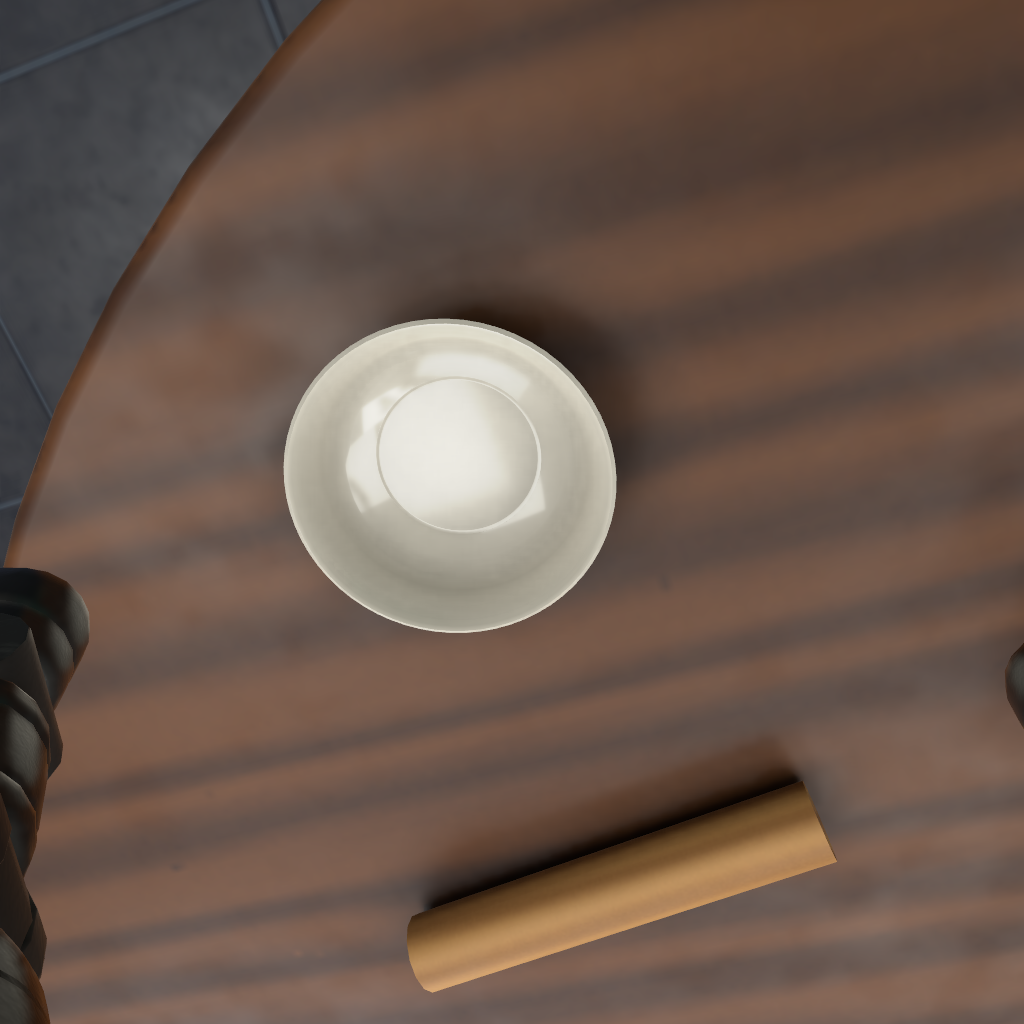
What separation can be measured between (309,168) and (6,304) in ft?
3.071

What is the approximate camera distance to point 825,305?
12.92 inches

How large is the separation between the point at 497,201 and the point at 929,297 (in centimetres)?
16.2

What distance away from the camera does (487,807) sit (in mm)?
423

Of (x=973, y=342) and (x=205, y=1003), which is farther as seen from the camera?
(x=205, y=1003)

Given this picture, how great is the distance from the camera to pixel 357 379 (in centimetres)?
32.9

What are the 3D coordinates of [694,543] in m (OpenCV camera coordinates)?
(0.075, 0.013, 0.366)

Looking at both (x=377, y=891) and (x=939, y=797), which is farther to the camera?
(x=377, y=891)

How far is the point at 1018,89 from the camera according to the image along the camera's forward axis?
11.76 inches

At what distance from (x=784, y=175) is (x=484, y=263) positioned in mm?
110

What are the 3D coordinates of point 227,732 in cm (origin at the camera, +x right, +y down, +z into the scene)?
(-13.3, 10.3, 41.4)

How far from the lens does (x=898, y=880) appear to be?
42.7 cm

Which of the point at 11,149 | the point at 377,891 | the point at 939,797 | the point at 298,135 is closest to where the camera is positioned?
the point at 298,135

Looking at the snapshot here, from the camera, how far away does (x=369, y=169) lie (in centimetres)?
31.8

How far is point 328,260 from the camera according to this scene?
0.331 meters

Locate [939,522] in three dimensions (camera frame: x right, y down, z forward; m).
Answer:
(0.172, 0.004, 0.358)

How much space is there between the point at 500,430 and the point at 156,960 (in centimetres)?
35.0

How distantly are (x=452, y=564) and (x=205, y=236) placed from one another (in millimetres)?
156

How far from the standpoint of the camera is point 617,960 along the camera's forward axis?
455mm

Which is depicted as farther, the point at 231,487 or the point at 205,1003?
the point at 205,1003

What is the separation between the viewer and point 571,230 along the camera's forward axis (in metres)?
0.323

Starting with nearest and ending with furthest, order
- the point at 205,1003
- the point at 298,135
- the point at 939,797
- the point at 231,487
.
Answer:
the point at 298,135 → the point at 231,487 → the point at 939,797 → the point at 205,1003

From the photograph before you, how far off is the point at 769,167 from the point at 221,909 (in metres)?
0.428
